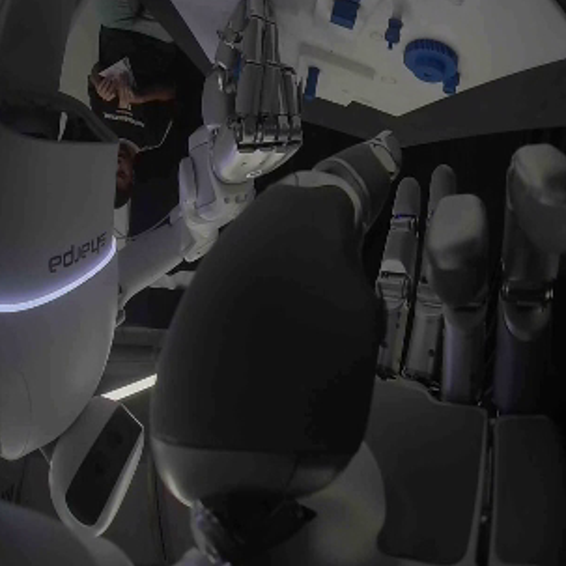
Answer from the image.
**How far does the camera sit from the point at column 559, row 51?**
Approx. 7.9 centimetres

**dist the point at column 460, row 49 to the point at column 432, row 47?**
Approx. 3.1 centimetres

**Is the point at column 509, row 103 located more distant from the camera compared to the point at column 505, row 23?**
Yep

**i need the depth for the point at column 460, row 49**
Approx. 15.7 centimetres

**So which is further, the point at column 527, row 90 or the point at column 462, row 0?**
The point at column 527, row 90

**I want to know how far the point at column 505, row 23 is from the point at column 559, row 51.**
Approx. 5.6 centimetres

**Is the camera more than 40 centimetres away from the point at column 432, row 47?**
Nope

